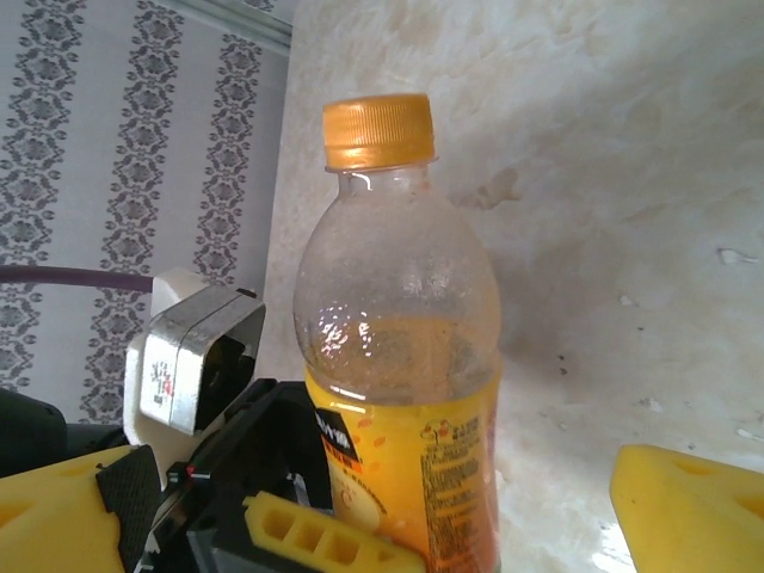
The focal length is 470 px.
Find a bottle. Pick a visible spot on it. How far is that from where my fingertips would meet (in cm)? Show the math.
Where the fingertips would meet: pixel (385, 468), depth ≈ 9.3 cm
Bottle: pixel (399, 313), depth ≈ 13.0 cm
Ahead = object depth - fingertip depth = 13.0 - 9.3 = 3.7 cm
Right of the fingertips ≈ 0.4 cm
Down from the fingertips ≈ -2.9 cm
Total distance = √(ahead² + right² + down²) = √(3.7² + 0.4² + (-2.9)²) = 4.7 cm
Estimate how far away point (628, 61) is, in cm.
26.3
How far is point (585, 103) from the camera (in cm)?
28.4
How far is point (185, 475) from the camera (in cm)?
17.6
